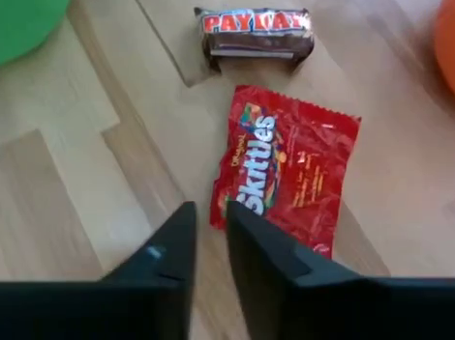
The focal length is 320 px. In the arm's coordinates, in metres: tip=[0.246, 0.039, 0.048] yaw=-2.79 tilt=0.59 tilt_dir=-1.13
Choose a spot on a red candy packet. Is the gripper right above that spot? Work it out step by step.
Red candy packet: at (287, 171)
Going straight down, the gripper lands at: (215, 224)
Offset right in the image ≈ 0.036 m
Offset up in the image ≈ 0.026 m
Image right, in the arm's axes = (cos(yaw), sin(yaw)) = (cos(-2.79), sin(-2.79)) = (-0.939, -0.344)
Image up, in the arm's axes = (-sin(yaw), cos(yaw)) = (0.344, -0.939)
Move = offset right · image right + offset up · image up = 0.036 · (-0.939, -0.344) + 0.026 · (0.344, -0.939) = (-0.025, -0.037) m
New position = tip + move = (0.246, 0.039) + (-0.025, -0.037) = (0.221, 0.002) m
Distance to move = √((-0.025)² + (-0.037)²) = 0.045 m
Lined up (within 0.02 m)? 0.045 ≥ 0.02, so no
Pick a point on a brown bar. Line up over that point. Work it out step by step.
Brown bar: at (257, 36)
Going straight down, the gripper lands at: (215, 224)
Offset right in the image ≈ 0.023 m
Offset up in the image ≈ 0.099 m
Image right, in the arm's axes = (cos(yaw), sin(yaw)) = (cos(-2.79), sin(-2.79)) = (-0.939, -0.344)
Image up, in the arm's axes = (-sin(yaw), cos(yaw)) = (0.344, -0.939)
Move = offset right · image right + offset up · image up = 0.023 · (-0.939, -0.344) + 0.099 · (0.344, -0.939) = (0.012, -0.101) m
New position = tip + move = (0.246, 0.039) + (0.012, -0.101) = (0.258, -0.062) m
Distance to move = √(0.012² + (-0.101)²) = 0.102 m
Lined up before the move (within 0.02 m)? 0.102 ≥ 0.02, so no
